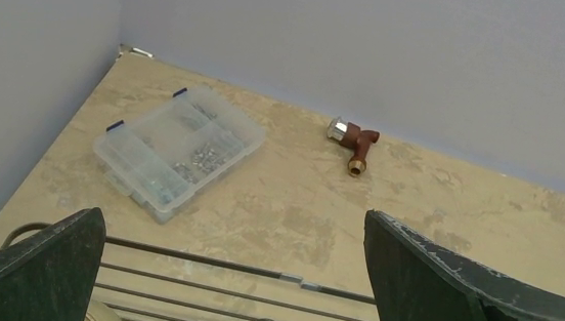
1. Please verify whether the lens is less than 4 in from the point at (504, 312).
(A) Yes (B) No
A
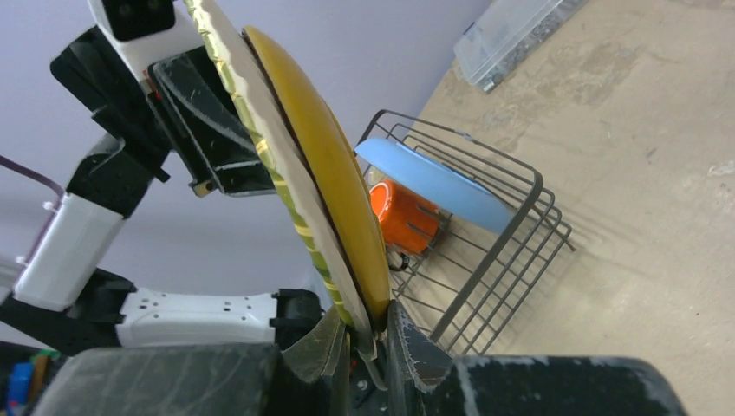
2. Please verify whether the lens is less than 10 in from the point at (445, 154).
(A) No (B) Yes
A
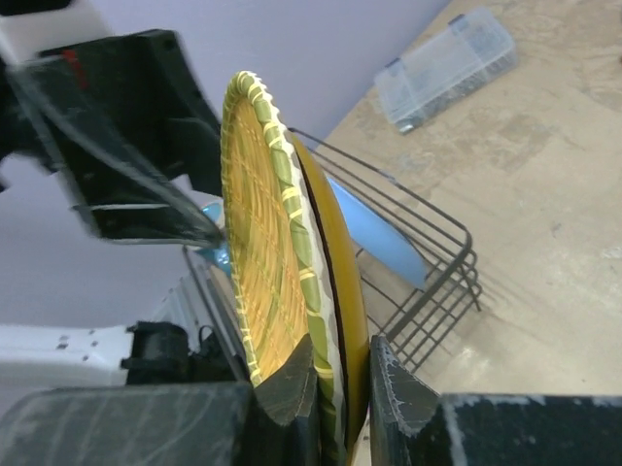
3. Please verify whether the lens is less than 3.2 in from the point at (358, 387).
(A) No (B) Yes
A
